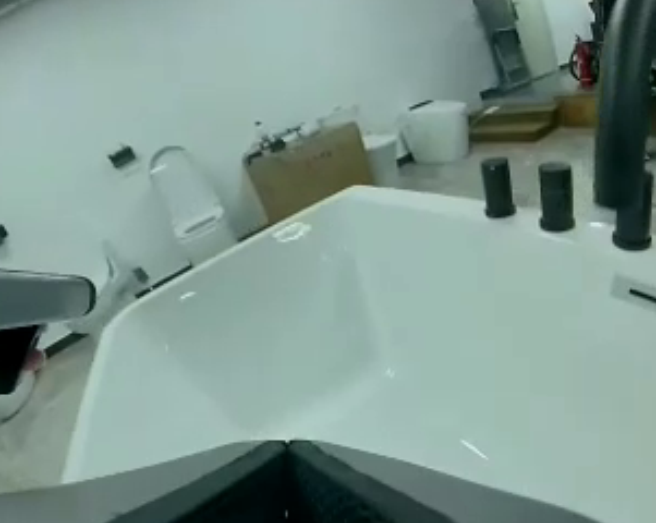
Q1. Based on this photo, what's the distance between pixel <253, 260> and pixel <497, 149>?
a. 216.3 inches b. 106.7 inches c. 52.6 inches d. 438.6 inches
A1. b

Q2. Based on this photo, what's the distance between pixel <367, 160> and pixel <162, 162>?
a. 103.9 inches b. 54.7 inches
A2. b

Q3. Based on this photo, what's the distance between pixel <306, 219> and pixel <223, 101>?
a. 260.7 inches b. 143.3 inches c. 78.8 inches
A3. c

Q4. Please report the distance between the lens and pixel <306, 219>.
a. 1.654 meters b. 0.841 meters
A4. b

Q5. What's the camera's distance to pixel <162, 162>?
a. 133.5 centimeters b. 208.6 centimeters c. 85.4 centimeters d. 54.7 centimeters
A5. b

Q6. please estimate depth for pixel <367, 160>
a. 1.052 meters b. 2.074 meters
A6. b

